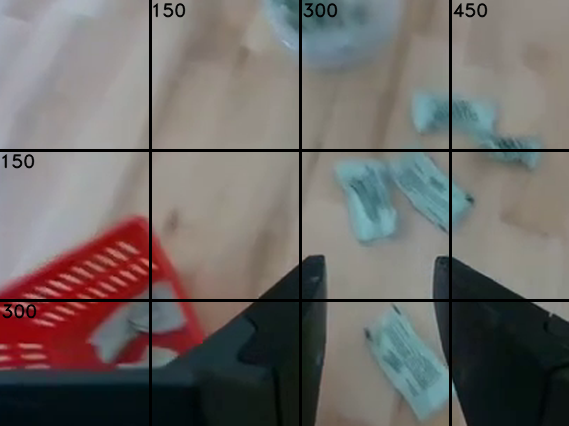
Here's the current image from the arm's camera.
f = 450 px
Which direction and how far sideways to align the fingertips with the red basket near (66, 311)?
My estimate is 180 mm left.
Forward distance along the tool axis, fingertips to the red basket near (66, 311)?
139 mm or so.
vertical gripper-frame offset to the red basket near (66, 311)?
Approximately 106 mm down.
